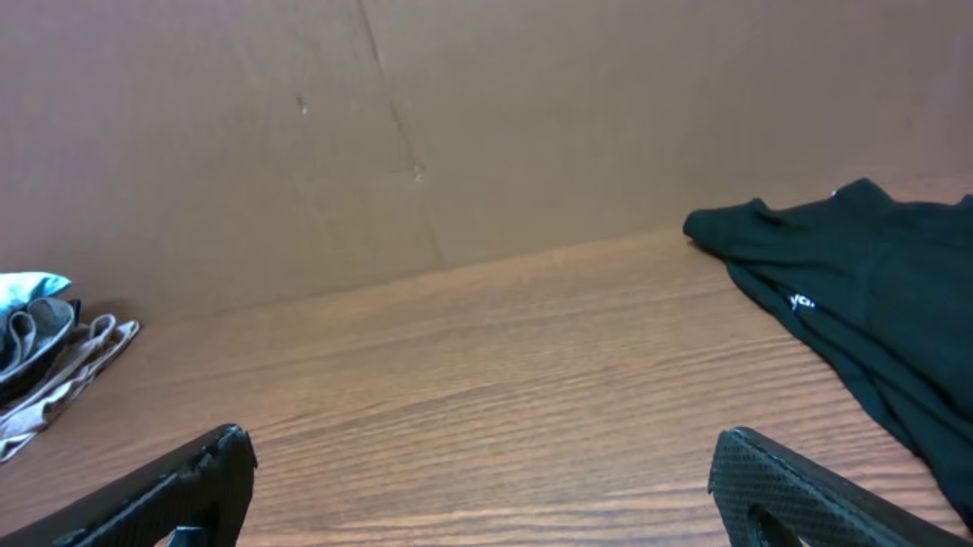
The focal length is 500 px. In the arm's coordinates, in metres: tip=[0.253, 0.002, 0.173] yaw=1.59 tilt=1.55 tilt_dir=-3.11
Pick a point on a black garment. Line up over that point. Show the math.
Black garment: at (867, 289)
Spot straight below the gripper: below the picture
Offset right in the picture ≈ 0.258 m
Offset up in the picture ≈ 0.260 m
Picture right, in the arm's axes = (cos(yaw), sin(yaw)) = (cos(1.59), sin(1.59)) = (-0.019, 1.000)
Picture up, in the arm's axes = (-sin(yaw), cos(yaw)) = (-1.000, -0.019)
Move = offset right * picture right + offset up * picture up = 0.258 * (-0.019, 1.000) + 0.260 * (-1.000, -0.019) = (-0.265, 0.253) m
New position = tip + move = (0.253, 0.002) + (-0.265, 0.253) = (-0.012, 0.255) m
Distance to move = sqrt((-0.265)^2 + 0.253^2) = 0.366 m
Lined up before moving (within 0.02 m)? 0.366 >= 0.02, so no
